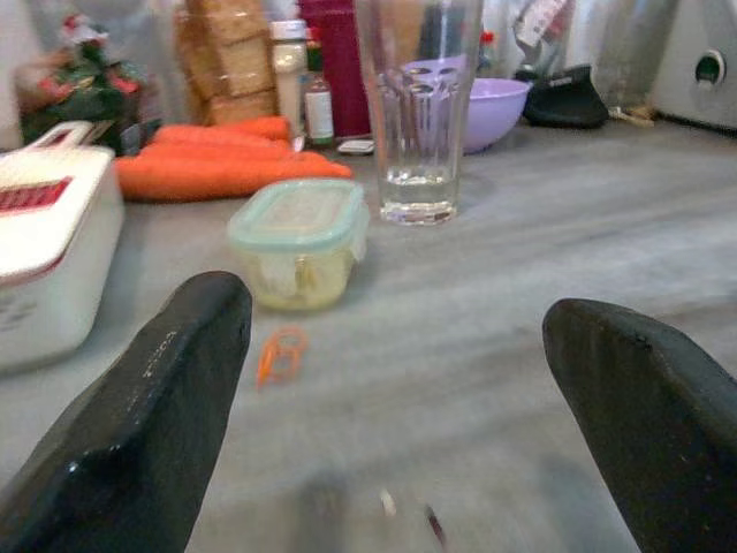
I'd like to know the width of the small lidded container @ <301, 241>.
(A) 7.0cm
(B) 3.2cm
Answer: A
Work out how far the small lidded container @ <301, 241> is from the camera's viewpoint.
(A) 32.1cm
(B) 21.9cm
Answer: B
